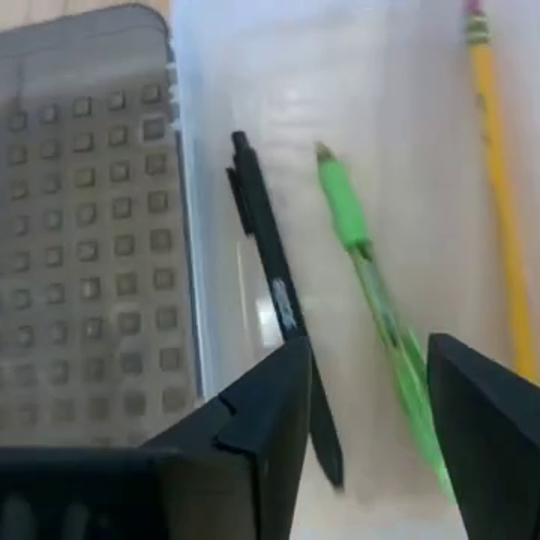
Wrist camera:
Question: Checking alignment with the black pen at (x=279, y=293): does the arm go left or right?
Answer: left

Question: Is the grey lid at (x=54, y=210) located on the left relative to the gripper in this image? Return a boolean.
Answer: true

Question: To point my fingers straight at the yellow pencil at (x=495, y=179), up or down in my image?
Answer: up

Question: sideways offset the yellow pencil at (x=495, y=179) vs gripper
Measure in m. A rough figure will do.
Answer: right: 0.05 m

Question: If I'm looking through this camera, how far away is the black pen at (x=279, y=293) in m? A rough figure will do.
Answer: approximately 0.19 m

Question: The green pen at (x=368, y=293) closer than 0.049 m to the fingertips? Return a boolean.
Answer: false

